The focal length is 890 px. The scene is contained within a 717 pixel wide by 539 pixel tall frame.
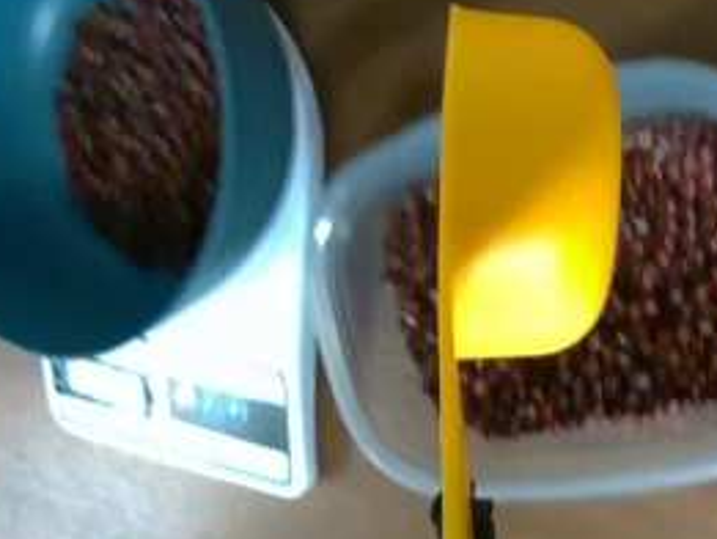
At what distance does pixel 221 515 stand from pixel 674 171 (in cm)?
28.0

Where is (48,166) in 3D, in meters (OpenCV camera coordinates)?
(-0.127, -0.042, 0.394)

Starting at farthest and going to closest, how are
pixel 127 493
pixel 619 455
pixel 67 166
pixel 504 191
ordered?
pixel 127 493 → pixel 67 166 → pixel 619 455 → pixel 504 191

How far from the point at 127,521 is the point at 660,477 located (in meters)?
0.317

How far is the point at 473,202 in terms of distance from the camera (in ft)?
0.438

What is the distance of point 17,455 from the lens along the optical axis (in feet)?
1.678

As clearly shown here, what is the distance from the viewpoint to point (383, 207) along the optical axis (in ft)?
0.988

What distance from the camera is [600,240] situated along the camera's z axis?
0.138m

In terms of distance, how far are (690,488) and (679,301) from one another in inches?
3.30

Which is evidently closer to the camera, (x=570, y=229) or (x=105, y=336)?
(x=570, y=229)

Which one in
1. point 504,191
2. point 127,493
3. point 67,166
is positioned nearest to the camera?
point 504,191

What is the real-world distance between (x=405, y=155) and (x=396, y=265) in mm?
48

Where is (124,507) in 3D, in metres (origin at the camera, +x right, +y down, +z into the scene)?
(-0.118, 0.123, 0.474)

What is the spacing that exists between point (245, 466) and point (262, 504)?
3.1 cm

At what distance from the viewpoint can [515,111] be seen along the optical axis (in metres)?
0.136

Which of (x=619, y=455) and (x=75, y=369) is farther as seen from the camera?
(x=75, y=369)

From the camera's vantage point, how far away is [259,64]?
0.299 meters

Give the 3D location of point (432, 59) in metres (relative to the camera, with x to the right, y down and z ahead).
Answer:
(0.030, -0.080, 0.345)

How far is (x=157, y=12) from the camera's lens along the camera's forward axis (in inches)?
14.06

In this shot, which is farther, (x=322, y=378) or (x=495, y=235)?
(x=322, y=378)

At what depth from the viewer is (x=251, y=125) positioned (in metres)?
0.286

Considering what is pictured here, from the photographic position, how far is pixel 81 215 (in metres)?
0.391

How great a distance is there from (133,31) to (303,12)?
0.066 metres
